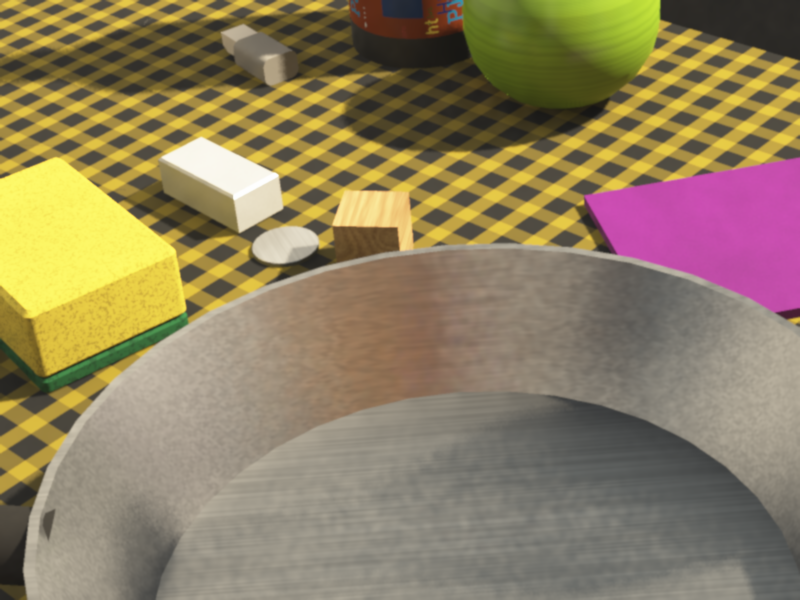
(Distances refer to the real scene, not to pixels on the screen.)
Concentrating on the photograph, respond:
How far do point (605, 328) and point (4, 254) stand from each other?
0.701ft

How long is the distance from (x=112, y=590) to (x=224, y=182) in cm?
22.3

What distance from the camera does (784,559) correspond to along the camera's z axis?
0.477 metres

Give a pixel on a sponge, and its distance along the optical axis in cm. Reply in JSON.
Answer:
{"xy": [79, 278], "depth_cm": 57.1}

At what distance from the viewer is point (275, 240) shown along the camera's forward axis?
641 mm

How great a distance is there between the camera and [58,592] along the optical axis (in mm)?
442

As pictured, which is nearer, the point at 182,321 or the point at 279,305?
the point at 279,305

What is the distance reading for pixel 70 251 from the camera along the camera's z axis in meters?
0.585

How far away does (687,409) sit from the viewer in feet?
1.717

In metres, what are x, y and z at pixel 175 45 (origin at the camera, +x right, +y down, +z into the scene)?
(-0.107, -0.122, 0.794)

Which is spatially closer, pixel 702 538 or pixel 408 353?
pixel 702 538

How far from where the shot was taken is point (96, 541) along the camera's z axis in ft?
1.550

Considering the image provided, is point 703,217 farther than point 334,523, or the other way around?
point 703,217

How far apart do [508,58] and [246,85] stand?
13.7 centimetres

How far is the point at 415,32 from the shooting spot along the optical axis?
743 millimetres

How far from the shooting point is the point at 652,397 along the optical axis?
0.531m

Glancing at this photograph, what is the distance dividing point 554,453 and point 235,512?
10.2 cm

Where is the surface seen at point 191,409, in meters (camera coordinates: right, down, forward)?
(-0.065, 0.034, 0.519)
